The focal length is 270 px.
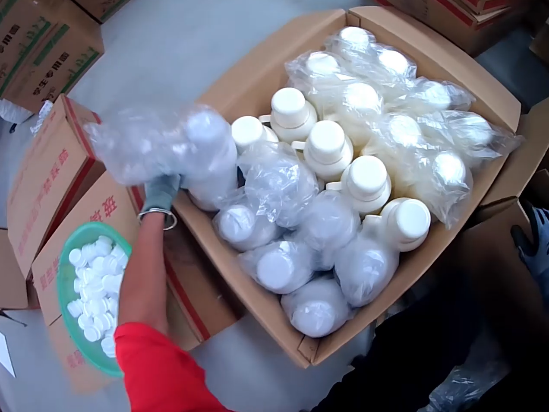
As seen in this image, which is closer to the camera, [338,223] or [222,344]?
[338,223]

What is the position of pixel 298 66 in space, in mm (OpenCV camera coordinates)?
(61, -337, 574)

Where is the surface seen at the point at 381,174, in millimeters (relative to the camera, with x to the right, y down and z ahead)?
(213, -61, 497)

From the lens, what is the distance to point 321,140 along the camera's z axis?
0.54m

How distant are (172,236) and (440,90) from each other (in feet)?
2.53

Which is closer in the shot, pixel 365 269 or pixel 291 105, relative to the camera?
pixel 365 269

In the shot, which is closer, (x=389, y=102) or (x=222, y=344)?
(x=389, y=102)

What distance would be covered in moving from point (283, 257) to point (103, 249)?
420mm

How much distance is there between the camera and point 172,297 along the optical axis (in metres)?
0.53

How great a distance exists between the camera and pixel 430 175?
45.6 cm

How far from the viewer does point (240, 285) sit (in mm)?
538

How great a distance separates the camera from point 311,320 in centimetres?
45.3

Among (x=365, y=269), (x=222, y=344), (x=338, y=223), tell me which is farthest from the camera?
(x=222, y=344)

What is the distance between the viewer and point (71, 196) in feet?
2.25

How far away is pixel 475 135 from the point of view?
0.42 meters

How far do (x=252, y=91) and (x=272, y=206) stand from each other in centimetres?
30.3

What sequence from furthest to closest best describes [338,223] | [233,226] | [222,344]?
[222,344] > [233,226] > [338,223]

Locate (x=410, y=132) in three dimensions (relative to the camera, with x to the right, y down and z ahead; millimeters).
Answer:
(282, -149, 483)

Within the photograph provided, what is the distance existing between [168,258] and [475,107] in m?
0.82

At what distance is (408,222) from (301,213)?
219 mm

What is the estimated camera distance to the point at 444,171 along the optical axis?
0.44 m

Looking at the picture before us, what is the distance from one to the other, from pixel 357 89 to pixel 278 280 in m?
0.44

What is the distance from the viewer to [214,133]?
17.75 inches
